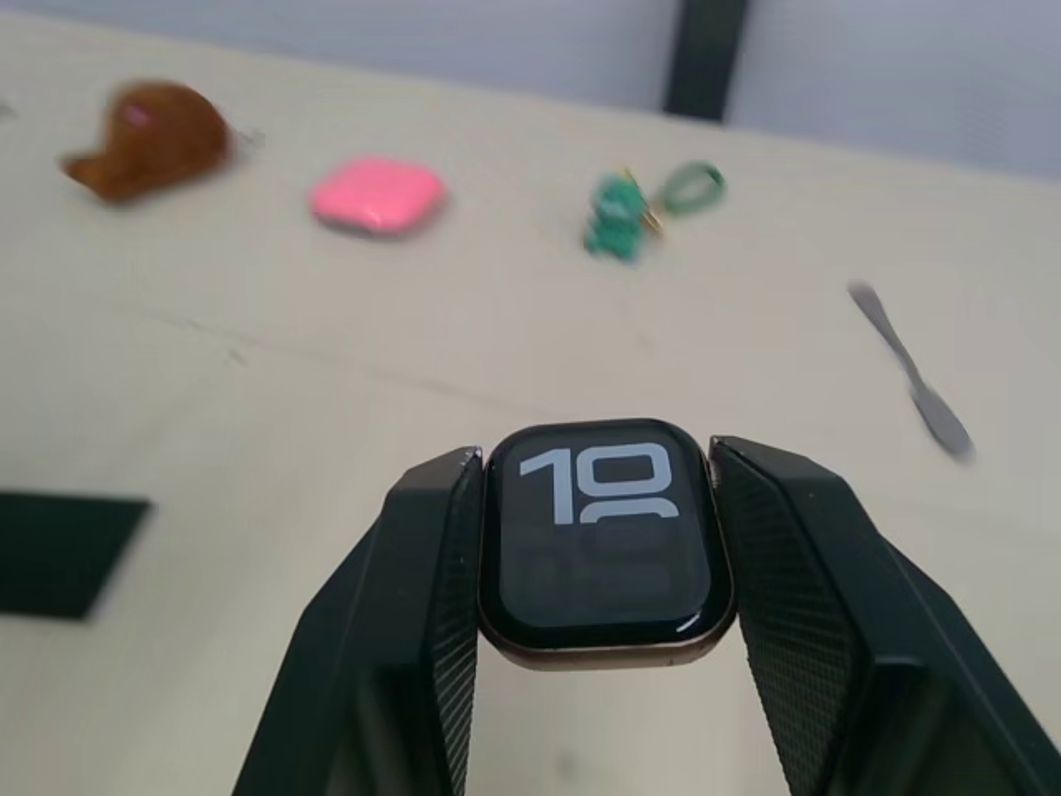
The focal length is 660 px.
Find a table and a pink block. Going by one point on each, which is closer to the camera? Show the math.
Table: at (249, 380), depth ≈ 32.9 cm
Pink block: at (377, 194), depth ≈ 42.9 cm
Depths: 32.9 < 42.9
Answer: table
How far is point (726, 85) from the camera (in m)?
0.70
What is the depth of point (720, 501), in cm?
9.4
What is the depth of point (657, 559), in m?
0.09
